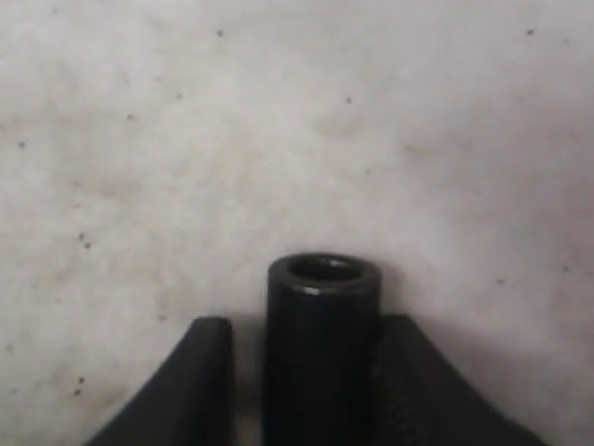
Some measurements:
Please give distance of the surface at column 129, row 146 from the black cylindrical metal sleeve @ column 319, row 393. Roughly is fine. -> 5 cm
I want to know how far the black cylindrical metal sleeve @ column 319, row 393 is from the camera. Roughly is fine. -> 11 cm
Please give distance of the surface at column 161, row 263 from the surface at column 535, row 420. Roughly is fine. -> 7 cm
